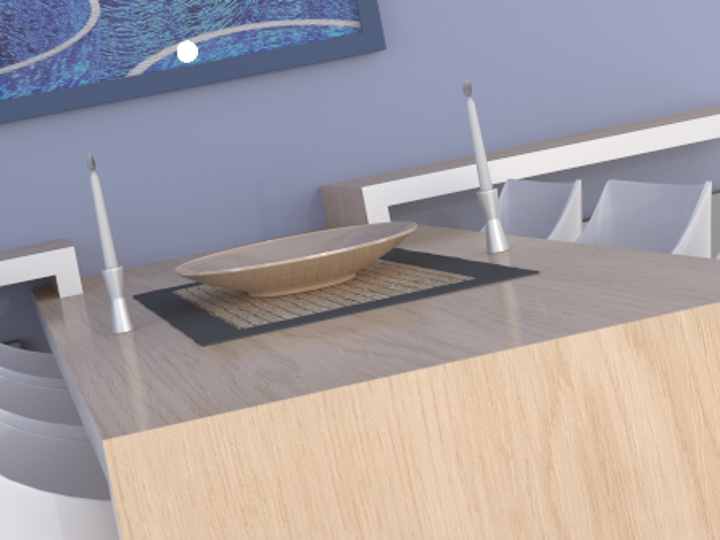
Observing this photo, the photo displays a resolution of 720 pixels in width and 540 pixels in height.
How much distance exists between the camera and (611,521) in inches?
75.6

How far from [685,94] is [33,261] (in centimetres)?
210

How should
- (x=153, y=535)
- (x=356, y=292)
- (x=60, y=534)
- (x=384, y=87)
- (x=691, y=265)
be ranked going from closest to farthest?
(x=153, y=535) < (x=60, y=534) < (x=691, y=265) < (x=356, y=292) < (x=384, y=87)

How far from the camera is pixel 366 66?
4208mm

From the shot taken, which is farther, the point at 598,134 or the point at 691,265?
the point at 598,134

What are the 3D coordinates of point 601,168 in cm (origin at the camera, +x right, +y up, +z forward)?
(72, 31, 442)

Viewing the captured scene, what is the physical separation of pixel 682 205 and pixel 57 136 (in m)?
1.81

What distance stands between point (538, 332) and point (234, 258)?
121 cm

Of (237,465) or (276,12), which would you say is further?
(276,12)

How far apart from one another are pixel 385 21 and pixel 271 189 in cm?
60

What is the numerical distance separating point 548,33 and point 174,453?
286cm

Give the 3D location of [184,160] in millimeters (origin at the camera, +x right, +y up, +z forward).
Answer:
(-504, 314, 4082)

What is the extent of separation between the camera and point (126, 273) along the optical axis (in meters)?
3.91

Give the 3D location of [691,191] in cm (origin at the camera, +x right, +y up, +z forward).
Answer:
(65, 16, 295)

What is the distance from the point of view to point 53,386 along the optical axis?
3.01 meters

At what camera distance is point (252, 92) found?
412 cm

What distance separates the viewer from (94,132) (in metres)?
4.01

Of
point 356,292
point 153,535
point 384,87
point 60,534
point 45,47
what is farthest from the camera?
point 384,87

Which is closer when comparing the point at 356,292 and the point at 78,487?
the point at 78,487

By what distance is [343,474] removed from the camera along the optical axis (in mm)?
1823

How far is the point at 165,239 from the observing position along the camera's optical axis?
408 cm

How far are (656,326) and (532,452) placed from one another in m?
0.23

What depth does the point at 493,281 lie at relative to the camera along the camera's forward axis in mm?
2470
